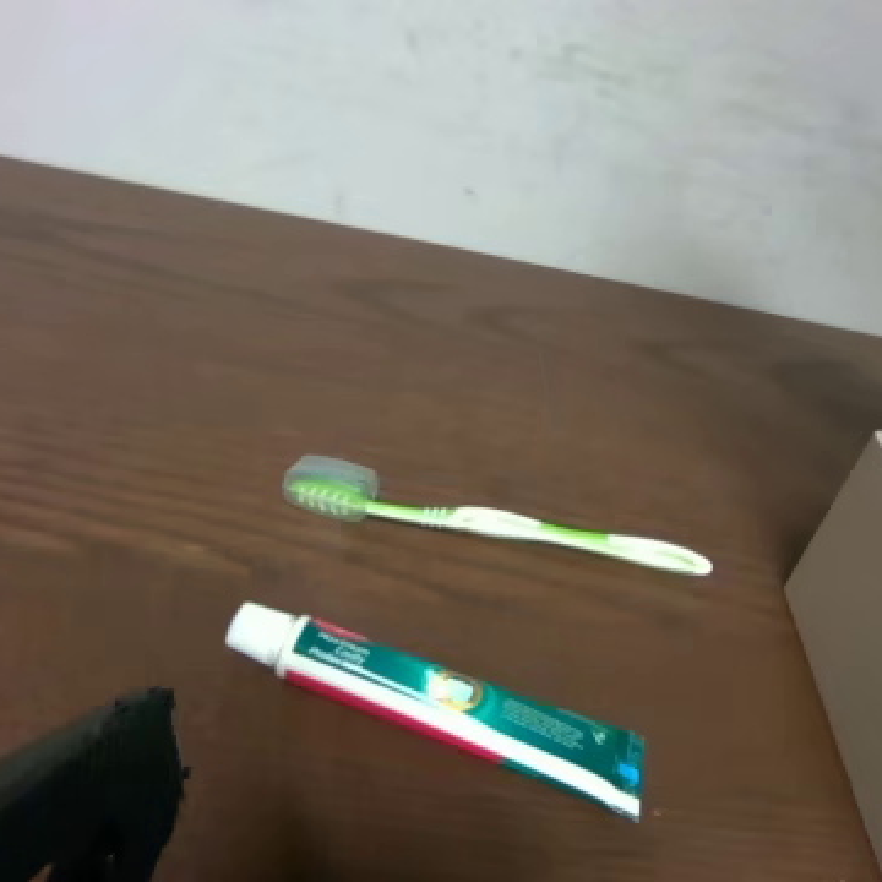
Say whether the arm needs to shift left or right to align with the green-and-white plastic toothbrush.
left
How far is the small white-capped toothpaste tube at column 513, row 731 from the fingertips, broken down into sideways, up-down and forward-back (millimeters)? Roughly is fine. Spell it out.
left by ten millimetres / down by one hundred twenty-five millimetres / forward by one hundred twenty millimetres
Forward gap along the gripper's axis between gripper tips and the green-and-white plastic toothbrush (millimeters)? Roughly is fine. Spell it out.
two hundred twenty millimetres
